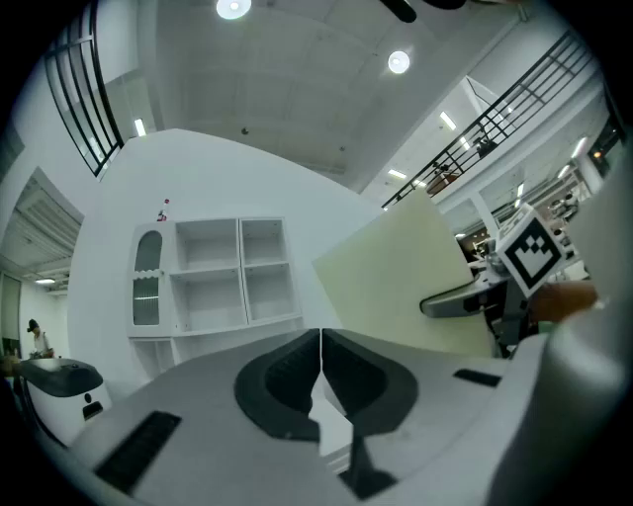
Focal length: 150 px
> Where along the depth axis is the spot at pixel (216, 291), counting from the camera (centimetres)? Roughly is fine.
85
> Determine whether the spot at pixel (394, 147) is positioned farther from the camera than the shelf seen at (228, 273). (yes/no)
Yes
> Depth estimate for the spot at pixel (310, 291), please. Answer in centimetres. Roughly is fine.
108
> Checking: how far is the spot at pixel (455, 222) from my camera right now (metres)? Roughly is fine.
2.87
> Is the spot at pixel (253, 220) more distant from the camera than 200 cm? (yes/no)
No
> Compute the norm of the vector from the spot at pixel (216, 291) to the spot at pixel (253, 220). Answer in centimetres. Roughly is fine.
52
